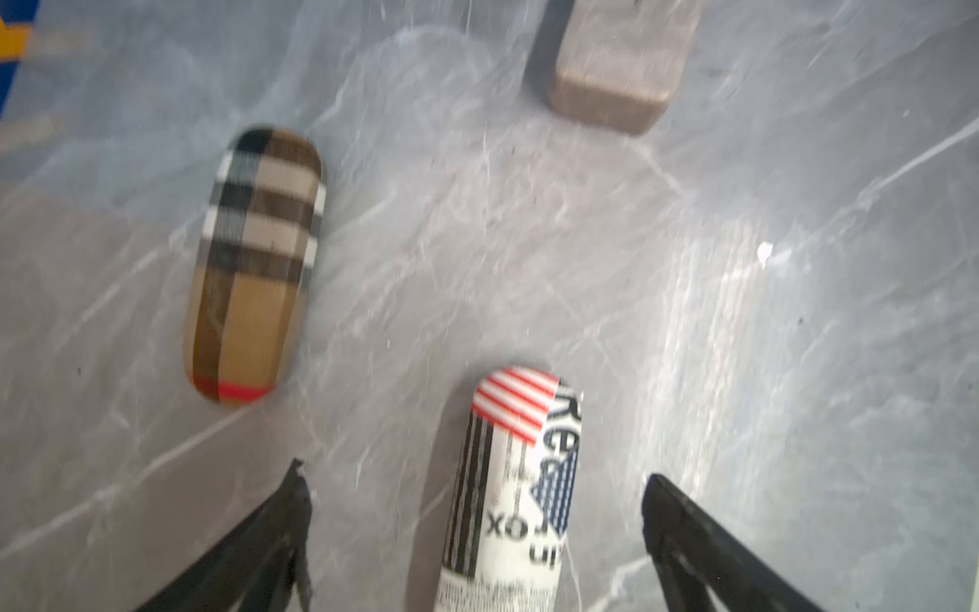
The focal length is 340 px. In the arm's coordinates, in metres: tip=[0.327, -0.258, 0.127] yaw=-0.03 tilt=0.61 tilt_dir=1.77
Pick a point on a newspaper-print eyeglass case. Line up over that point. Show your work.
Newspaper-print eyeglass case: pixel (508, 492)
Going straight down, the gripper lands at: (504, 427)
Error right in the picture ≈ 0.001 m
Error up in the picture ≈ -0.028 m
Picture right, in the arm's axes = (cos(yaw), sin(yaw)) = (cos(-0.03), sin(-0.03)) = (1.000, -0.030)
Picture up, in the arm's axes = (-sin(yaw), cos(yaw)) = (0.030, 1.000)
Move = error right × picture right + error up × picture up = 0.001 × (1.000, -0.030) + (-0.028) × (0.030, 1.000) = (0.000, -0.028) m
Target = tip + move = (0.327, -0.258) + (0.000, -0.028) = (0.327, -0.286) m
Distance to move = √(0.000² + (-0.028)²) = 0.028 m
Already lined up (within 0.02 m)? 0.028 ≥ 0.02, so no
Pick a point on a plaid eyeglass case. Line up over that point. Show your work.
Plaid eyeglass case: pixel (253, 264)
Going straight down, the gripper lands at: (504, 427)
Error right in the picture ≈ -0.144 m
Error up in the picture ≈ 0.083 m
Picture right, in the arm's axes = (cos(yaw), sin(yaw)) = (cos(-0.03), sin(-0.03)) = (1.000, -0.030)
Picture up, in the arm's axes = (-sin(yaw), cos(yaw)) = (0.030, 1.000)
Move = error right × picture right + error up × picture up = -0.144 × (1.000, -0.030) + 0.083 × (0.030, 1.000) = (-0.142, 0.087) m
Target = tip + move = (0.327, -0.258) + (-0.142, 0.087) = (0.185, -0.171) m
Distance to move = √((-0.142)² + 0.087²) = 0.167 m
Already lined up (within 0.02 m)? 0.167 ≥ 0.02, so no
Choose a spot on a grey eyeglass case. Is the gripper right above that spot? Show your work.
Grey eyeglass case: pixel (621, 63)
Going straight down, the gripper lands at: (504, 427)
Error right in the picture ≈ 0.065 m
Error up in the picture ≈ 0.179 m
Picture right, in the arm's axes = (cos(yaw), sin(yaw)) = (cos(-0.03), sin(-0.03)) = (1.000, -0.030)
Picture up, in the arm's axes = (-sin(yaw), cos(yaw)) = (0.030, 1.000)
Move = error right × picture right + error up × picture up = 0.065 × (1.000, -0.030) + 0.179 × (0.030, 1.000) = (0.070, 0.177) m
Target = tip + move = (0.327, -0.258) + (0.070, 0.177) = (0.397, -0.081) m
Distance to move = √(0.070² + 0.177²) = 0.190 m
Lined up (within 0.02 m)? 0.190 ≥ 0.02, so no
